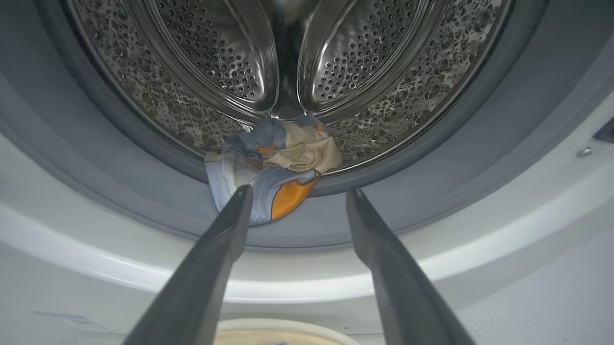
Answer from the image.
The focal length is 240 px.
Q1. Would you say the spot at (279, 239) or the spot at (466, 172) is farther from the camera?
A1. the spot at (279, 239)

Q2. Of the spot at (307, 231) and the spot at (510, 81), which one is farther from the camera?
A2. the spot at (307, 231)

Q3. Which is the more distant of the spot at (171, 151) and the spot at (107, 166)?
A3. the spot at (171, 151)

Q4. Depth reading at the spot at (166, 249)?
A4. 0.233 m

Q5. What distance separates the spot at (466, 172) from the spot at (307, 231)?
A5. 0.145 m

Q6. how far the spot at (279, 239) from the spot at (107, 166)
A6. 0.155 m

